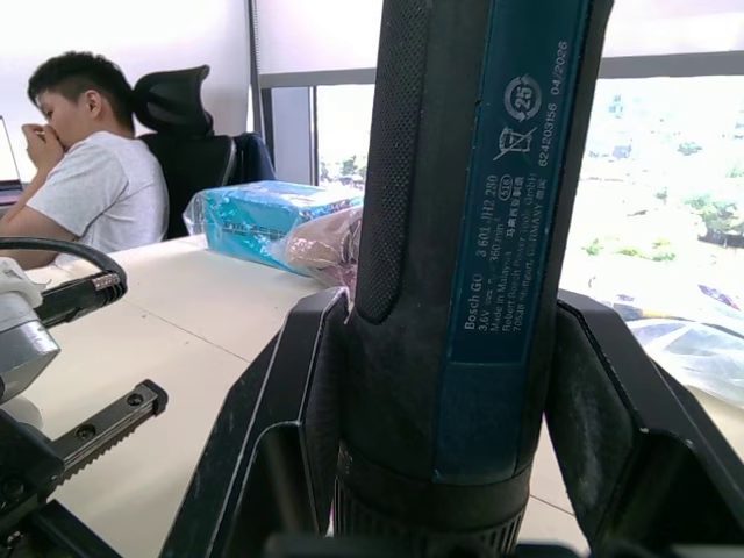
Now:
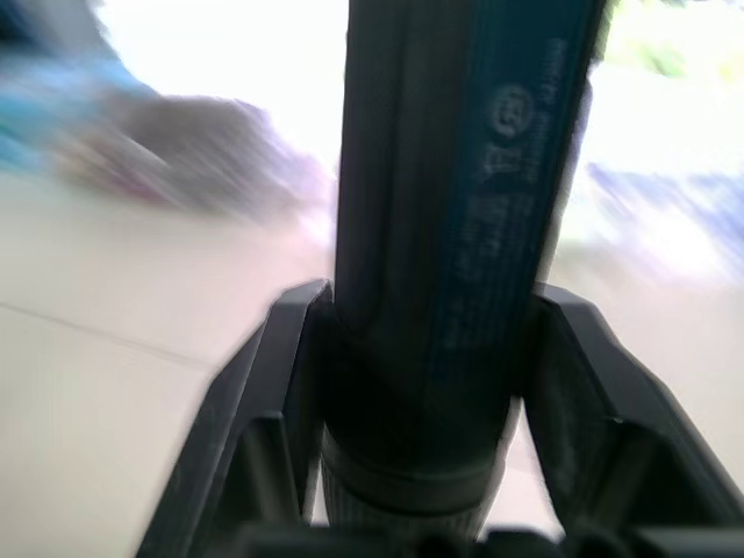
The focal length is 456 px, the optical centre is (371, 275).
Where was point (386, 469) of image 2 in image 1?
on the gripper
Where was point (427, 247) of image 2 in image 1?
moved
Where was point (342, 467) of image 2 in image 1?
on the gripper
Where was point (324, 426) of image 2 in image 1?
on the gripper
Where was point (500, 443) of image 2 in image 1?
on the gripper
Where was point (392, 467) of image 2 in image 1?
on the gripper
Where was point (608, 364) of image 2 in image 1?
on the gripper
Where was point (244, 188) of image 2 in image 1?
hidden
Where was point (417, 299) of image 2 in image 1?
moved
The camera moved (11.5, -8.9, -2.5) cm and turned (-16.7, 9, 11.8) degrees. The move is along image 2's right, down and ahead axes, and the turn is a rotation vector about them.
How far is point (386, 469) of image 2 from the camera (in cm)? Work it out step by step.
In image 1: it moves with the camera, so can't triangulate
Depth by eye ≈ 7.7 cm
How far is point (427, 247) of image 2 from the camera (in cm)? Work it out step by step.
In image 1: it moved, so can't triangulate
Depth by eye ≈ 6.0 cm
